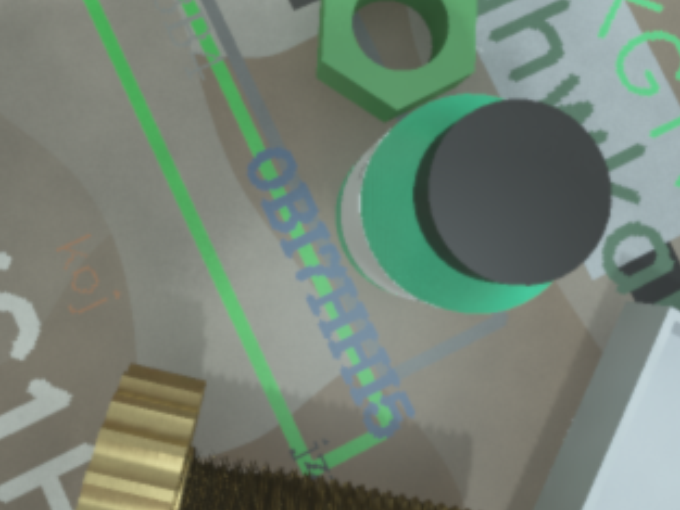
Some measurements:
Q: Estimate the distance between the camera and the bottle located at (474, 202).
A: 5.0 inches
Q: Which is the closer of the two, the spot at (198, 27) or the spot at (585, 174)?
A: the spot at (585, 174)
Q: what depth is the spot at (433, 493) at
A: 8.6 inches
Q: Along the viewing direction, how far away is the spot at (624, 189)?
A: 8.8 inches
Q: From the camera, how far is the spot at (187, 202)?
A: 8.3 inches
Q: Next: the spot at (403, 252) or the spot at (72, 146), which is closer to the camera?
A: the spot at (403, 252)
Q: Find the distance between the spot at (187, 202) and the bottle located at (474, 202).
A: 4.1 inches
